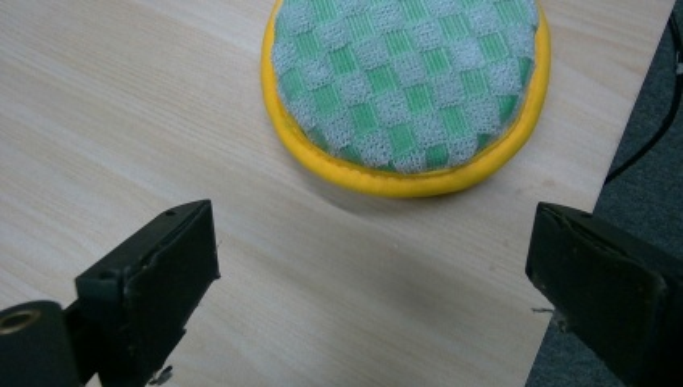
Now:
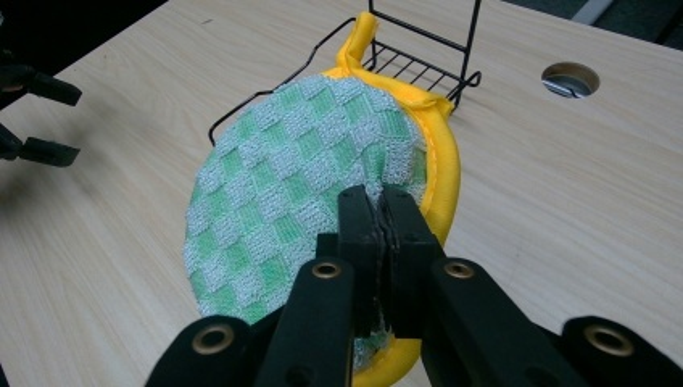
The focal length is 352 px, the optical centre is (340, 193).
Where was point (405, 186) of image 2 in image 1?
moved
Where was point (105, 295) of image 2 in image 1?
out of view
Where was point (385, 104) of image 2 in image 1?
moved
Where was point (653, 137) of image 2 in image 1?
out of view
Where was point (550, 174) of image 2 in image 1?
out of view
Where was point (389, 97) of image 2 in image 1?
moved
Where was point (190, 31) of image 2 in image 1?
out of view
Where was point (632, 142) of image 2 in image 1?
out of view
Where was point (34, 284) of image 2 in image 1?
out of view
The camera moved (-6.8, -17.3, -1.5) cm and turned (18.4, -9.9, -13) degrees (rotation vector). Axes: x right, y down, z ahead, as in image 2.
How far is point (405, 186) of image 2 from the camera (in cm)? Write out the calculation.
In image 1: it moved, so can't triangulate
Depth by eye ~ 11.8 cm
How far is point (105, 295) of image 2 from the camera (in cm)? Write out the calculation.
In image 1: out of view, so can't triangulate
Depth by eye ~ 29.8 cm
